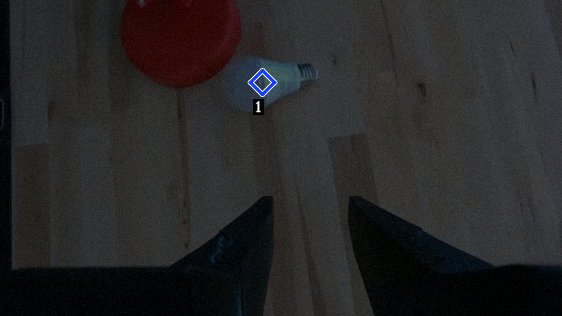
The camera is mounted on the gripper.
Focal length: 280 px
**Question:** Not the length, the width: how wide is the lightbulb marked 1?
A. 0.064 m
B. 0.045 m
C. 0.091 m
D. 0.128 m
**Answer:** B

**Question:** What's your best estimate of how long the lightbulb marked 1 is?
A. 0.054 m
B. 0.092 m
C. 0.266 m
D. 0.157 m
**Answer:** B

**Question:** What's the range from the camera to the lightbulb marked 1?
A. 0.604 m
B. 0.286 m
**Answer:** B

